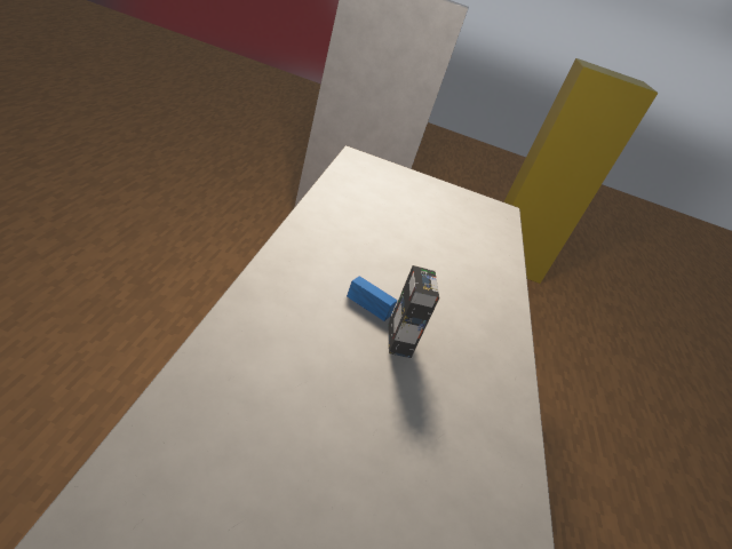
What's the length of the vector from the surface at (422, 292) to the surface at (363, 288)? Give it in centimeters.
15.5
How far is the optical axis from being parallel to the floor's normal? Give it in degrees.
55
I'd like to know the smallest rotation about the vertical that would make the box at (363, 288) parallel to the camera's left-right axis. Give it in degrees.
34
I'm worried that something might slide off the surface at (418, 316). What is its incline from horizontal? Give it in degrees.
90
